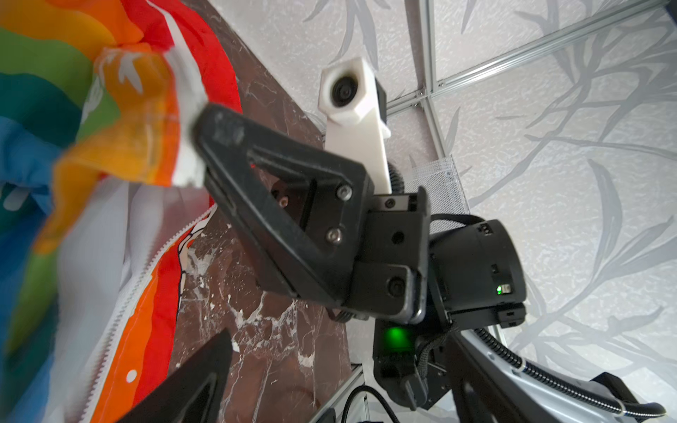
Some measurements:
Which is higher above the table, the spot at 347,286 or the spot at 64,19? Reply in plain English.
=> The one that's higher is the spot at 347,286.
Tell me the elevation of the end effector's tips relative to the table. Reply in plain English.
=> The fingertips are 23.5 cm off the table.
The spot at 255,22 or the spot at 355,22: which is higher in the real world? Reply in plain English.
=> Of the spot at 255,22 and the spot at 355,22, the spot at 355,22 is higher.
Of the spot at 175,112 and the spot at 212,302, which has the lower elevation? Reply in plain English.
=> Of the spot at 175,112 and the spot at 212,302, the spot at 212,302 is lower.
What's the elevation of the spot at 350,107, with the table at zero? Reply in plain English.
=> The spot at 350,107 is 25.1 cm above the table.
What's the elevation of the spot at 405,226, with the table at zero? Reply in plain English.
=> The spot at 405,226 is 26.9 cm above the table.
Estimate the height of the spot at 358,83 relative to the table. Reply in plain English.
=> Measured up from the table, the spot at 358,83 is at 25.9 cm.
